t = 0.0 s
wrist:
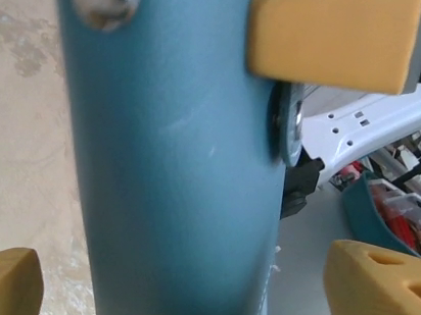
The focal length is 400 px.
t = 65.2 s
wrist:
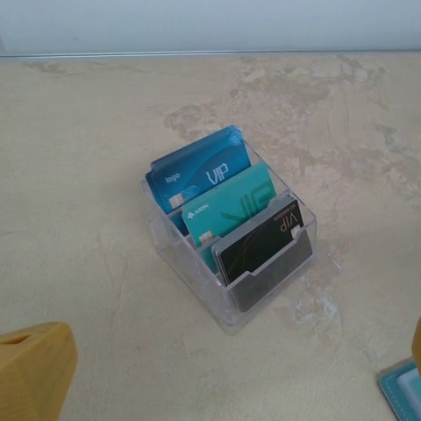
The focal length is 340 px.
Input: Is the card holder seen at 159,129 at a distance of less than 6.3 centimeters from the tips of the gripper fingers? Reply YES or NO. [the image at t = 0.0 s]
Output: YES
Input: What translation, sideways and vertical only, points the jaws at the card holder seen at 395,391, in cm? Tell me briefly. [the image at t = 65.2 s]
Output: Approximately 11.2 centimeters to the right and 15.2 centimeters down.
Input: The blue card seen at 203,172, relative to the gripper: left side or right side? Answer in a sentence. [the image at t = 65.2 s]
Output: For the blue card seen at 203,172, it's left.
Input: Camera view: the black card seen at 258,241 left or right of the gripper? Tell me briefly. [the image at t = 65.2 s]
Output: right
